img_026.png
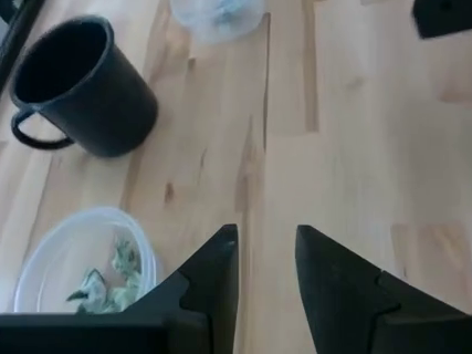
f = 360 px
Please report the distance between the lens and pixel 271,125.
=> About 30.5 centimeters from the camera.
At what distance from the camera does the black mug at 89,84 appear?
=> Depth: 27.2 centimeters.
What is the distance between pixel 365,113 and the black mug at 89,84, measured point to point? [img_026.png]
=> Around 21.5 centimeters, point to point.
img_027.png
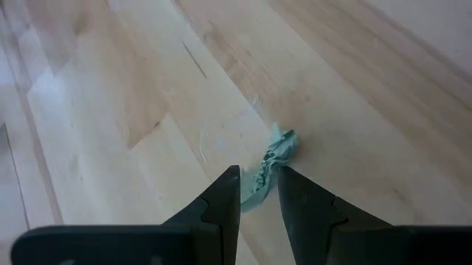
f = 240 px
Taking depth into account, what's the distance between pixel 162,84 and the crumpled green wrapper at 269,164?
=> I get 9.6 centimeters.
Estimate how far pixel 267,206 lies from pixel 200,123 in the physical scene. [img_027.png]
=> 6.3 centimeters
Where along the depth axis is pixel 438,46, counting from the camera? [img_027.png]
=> It's roughly 10.0 centimeters from the lens.
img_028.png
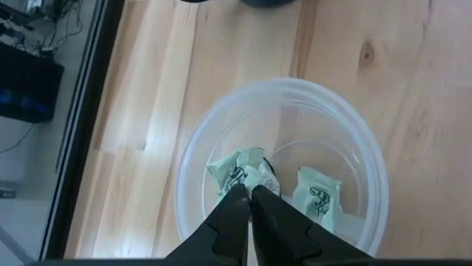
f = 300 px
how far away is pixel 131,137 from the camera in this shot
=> Around 28.5 centimeters.
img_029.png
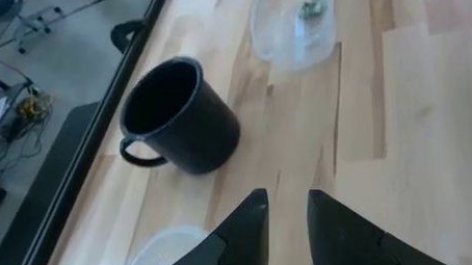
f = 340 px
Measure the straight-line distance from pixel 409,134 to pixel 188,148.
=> Close to 20.5 centimeters.
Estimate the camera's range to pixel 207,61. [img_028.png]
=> 24.9 centimeters, roughly.
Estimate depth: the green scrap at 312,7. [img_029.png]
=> It's roughly 42.8 centimeters from the lens.
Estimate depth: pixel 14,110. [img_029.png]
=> I'd estimate 274.0 centimeters.
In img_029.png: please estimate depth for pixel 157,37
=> Estimated at 61.3 centimeters.
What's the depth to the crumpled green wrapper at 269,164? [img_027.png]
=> I'd say 11.7 centimeters.
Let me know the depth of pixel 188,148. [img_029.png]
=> Maybe 33.9 centimeters.
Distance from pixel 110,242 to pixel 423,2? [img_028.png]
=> 29.8 centimeters
